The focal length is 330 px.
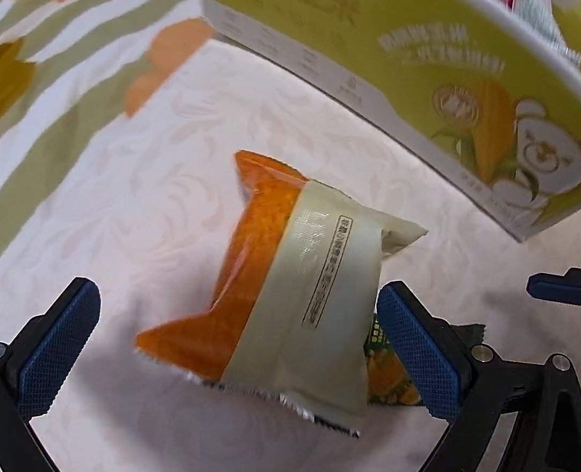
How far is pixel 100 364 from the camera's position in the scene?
0.147 meters

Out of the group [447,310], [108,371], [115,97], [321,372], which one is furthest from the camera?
[115,97]

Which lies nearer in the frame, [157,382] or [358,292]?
[358,292]

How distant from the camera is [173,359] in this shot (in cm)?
13.0

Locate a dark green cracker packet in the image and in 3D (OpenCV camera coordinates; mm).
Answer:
(388, 370), at (51, 69, 153)

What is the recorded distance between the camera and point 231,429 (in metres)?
0.149

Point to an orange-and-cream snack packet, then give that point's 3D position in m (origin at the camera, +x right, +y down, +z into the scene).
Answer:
(284,289), at (-0.002, 0.020, 0.125)

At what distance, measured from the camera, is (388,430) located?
160mm

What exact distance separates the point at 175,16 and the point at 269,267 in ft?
1.831

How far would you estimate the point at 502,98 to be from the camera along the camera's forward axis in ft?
0.421

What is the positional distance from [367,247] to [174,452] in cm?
14.1

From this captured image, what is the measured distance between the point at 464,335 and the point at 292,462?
4.83 inches

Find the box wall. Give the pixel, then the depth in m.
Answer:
[402,37], 0.137 m

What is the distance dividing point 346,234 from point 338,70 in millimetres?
116

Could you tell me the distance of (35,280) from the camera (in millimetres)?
156

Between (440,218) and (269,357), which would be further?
(440,218)

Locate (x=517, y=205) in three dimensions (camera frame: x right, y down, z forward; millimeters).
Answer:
(150, -13, 179)

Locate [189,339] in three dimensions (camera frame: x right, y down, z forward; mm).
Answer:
(-41, 45, 130)

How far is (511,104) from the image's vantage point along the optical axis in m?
0.128

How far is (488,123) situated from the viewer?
147 mm
